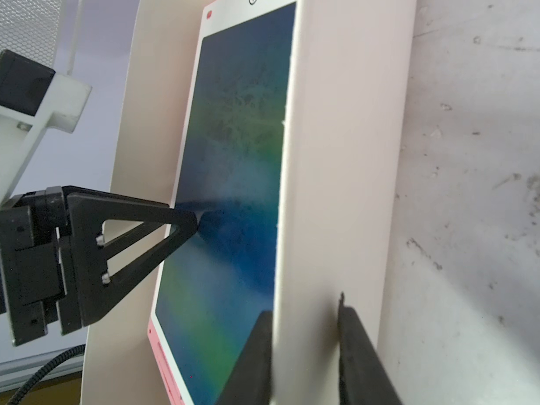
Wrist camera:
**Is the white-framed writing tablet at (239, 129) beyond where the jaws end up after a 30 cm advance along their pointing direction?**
No.

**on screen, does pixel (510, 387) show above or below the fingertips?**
Below.

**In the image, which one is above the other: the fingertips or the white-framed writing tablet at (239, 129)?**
The white-framed writing tablet at (239, 129).

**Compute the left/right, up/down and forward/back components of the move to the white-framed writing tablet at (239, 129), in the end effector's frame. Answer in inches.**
1.6 in to the left, 0.9 in up and 4.1 in forward.

